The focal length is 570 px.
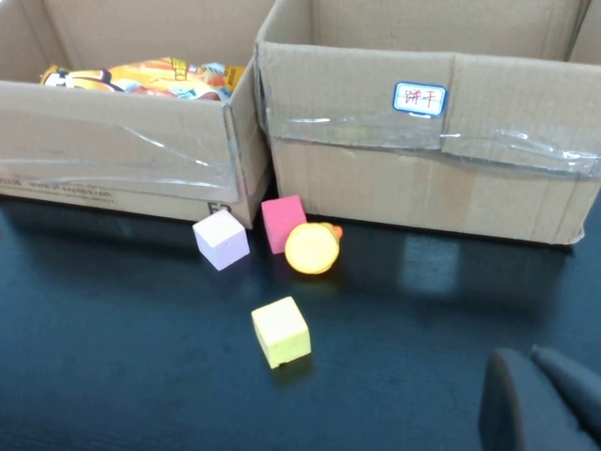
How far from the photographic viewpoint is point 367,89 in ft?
1.438

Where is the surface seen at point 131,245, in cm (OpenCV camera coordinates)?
(-16.1, 0.8, 55.1)

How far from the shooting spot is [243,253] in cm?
54.1

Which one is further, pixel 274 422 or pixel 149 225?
pixel 149 225

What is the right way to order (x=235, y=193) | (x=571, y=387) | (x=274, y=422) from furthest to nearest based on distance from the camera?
(x=235, y=193), (x=274, y=422), (x=571, y=387)

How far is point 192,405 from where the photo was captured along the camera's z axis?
1.442ft

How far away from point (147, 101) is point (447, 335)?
31.1 cm

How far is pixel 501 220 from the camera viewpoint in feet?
1.704

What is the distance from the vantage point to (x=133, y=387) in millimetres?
452

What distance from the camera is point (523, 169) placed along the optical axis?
46.6cm

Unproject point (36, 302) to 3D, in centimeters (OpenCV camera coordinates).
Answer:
(-23.3, 5.7, 51.1)

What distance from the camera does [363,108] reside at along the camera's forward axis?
0.454 meters

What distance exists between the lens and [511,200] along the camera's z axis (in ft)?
1.633

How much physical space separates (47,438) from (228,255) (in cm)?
20.7

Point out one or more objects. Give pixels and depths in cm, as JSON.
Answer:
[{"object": "snack", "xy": [142, 76], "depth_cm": 60.7}]

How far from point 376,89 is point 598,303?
26.3cm

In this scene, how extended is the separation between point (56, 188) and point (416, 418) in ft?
1.357
